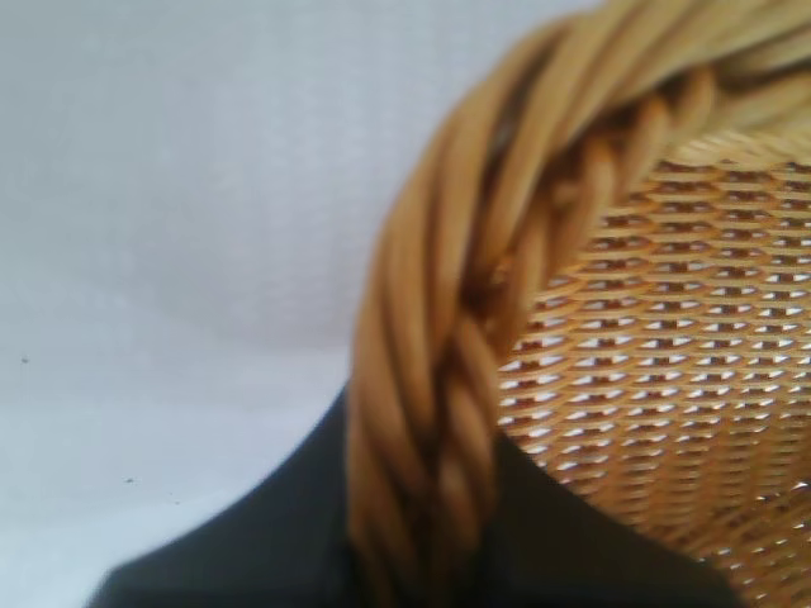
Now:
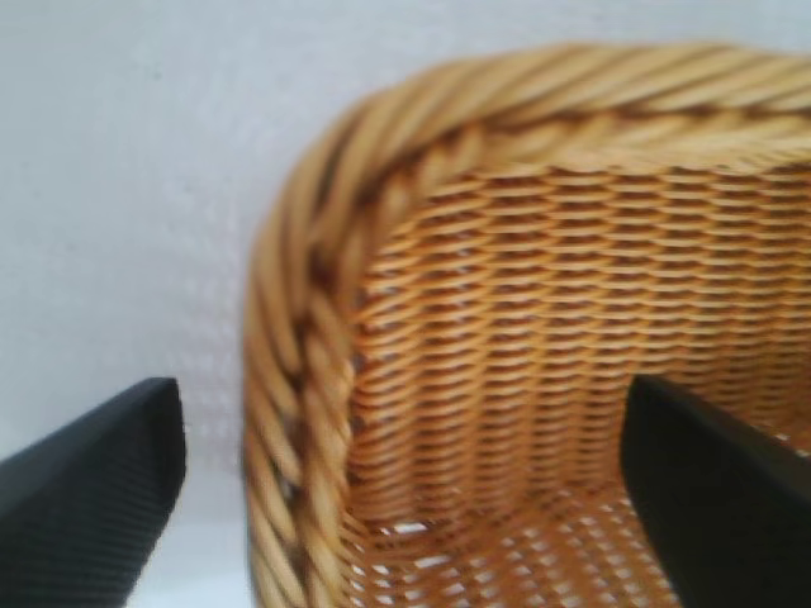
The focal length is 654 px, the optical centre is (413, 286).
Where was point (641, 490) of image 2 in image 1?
on the gripper
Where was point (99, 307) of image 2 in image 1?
[130, 281]
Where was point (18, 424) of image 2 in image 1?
[59, 384]
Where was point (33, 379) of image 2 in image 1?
[73, 344]
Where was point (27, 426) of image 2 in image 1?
[67, 386]
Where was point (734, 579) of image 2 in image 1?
on the gripper
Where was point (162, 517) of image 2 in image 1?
on the gripper
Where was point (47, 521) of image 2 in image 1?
on the gripper
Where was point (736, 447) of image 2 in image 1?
on the gripper
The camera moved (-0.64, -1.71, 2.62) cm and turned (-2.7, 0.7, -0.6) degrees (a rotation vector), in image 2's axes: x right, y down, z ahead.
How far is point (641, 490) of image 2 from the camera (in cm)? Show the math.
In image 1: it moves with the camera, so can't triangulate
Depth ~ 11.8 cm
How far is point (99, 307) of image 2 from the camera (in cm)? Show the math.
In image 1: (130, 281)
Lens distortion: small
Without the rotation = (130, 281) rotated by (2.7, -0.7, 0.6) degrees = (120, 247)
Disparity in y = 247 - 307 = -60 px
Pixels from centre = 247 - 286 = -39 px
Depth = (focal length * move down - pixels from centre * move ahead) / disparity = (654 * (-1.71) - (-39) * 2.62) / (-60) = (-1118.34 - (-102.18)) / (-60) = -1016.16 / (-60) = 16.9 cm
